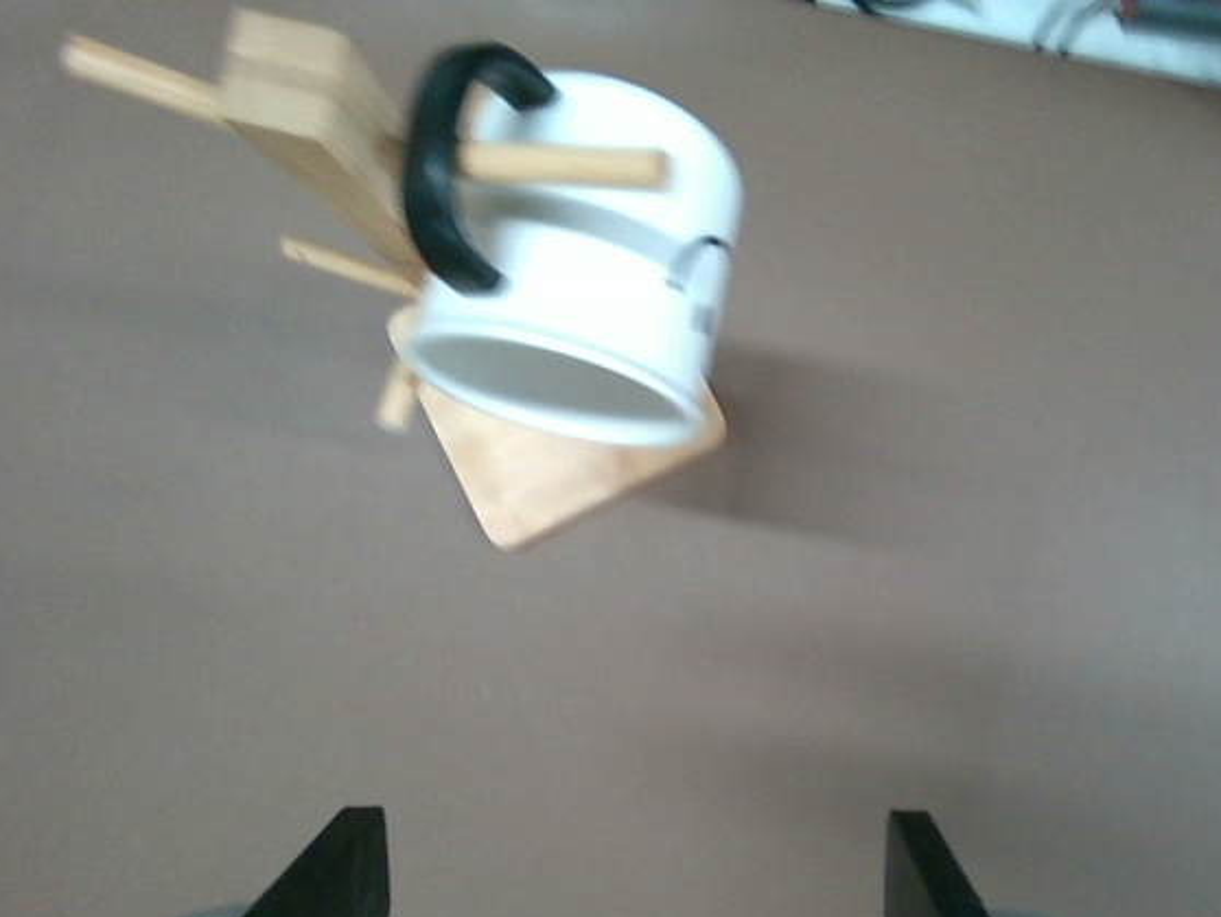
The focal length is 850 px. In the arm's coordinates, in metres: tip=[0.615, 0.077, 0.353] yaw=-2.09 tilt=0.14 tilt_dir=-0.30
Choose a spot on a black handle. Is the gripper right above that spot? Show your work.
Black handle: pixel (432, 152)
Spot straight below the gripper: (693, 664)
Error right in the picture ≈ -0.048 m
Error up in the picture ≈ 0.155 m
Picture right, in the arm's axes = (cos(yaw), sin(yaw)) = (cos(-2.09), sin(-2.09)) = (-0.496, -0.868)
Picture up, in the arm's axes = (-sin(yaw), cos(yaw)) = (0.868, -0.496)
Move = error right × picture right + error up × picture up = -0.048 × (-0.496, -0.868) + 0.155 × (0.868, -0.496) = (0.158, -0.035) m
New position = tip + move = (0.615, 0.077) + (0.158, -0.035) = (0.773, 0.042) m
Length of the move = √(0.158² + (-0.035)²) = 0.162 m
Lined up (within 0.02 m)? 0.162 ≥ 0.02, so no
